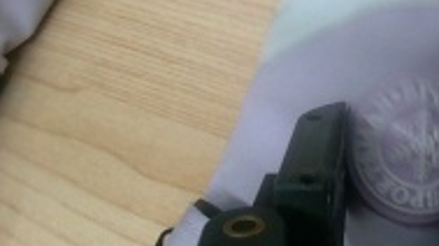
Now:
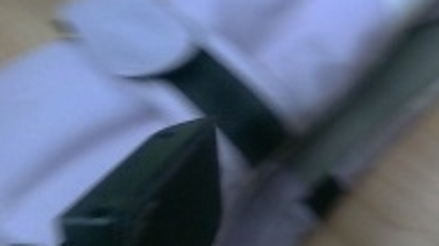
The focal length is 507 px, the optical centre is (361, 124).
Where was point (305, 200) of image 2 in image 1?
out of view
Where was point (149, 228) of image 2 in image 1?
on the gripper
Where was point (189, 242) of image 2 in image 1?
on the gripper
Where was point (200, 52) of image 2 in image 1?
out of view
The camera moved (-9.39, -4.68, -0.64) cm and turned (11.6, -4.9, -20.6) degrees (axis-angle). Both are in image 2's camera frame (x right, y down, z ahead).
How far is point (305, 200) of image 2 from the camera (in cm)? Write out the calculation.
Match in image 1: out of view, so can't triangulate
Estimated depth ≈ 17.6 cm
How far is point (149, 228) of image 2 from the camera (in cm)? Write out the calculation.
Match in image 1: it moves with the camera, so can't triangulate
Estimated depth ≈ 6.8 cm
